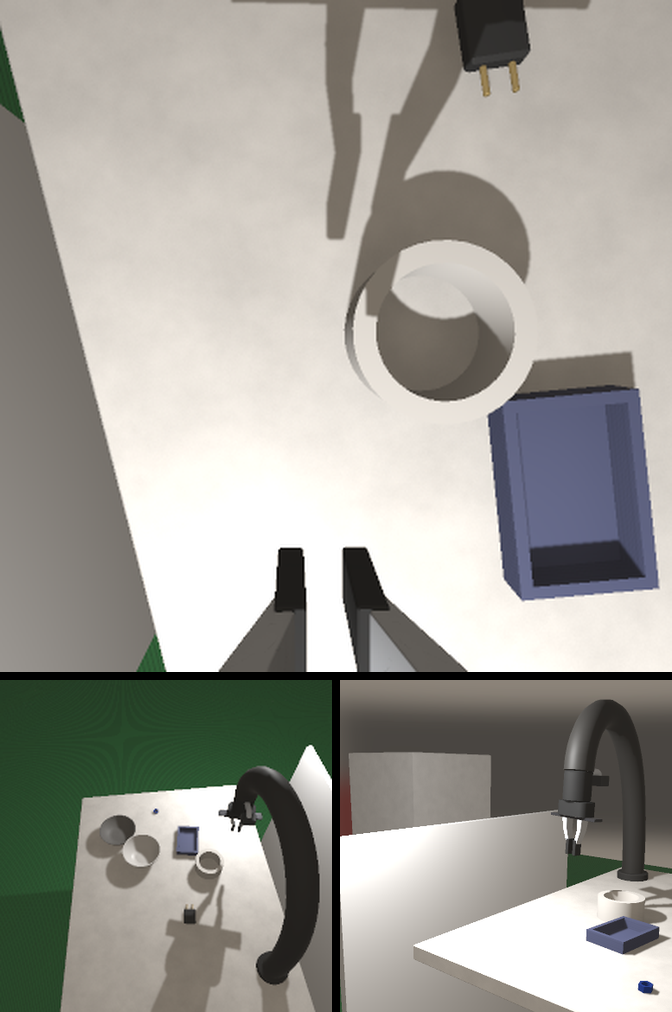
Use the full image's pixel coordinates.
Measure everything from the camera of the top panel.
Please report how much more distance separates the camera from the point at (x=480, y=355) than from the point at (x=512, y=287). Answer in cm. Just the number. 3.8
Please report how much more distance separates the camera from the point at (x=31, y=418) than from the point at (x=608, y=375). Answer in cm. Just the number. 23.1
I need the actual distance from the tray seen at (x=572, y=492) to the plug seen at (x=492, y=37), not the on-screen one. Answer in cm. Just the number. 29.5
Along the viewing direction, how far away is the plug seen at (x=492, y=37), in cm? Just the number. 27.9
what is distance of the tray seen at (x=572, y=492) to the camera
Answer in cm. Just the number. 29.2
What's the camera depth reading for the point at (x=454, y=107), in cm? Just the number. 29.1
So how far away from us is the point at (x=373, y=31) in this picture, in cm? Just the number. 28.7
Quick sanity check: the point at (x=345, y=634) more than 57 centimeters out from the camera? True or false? False.
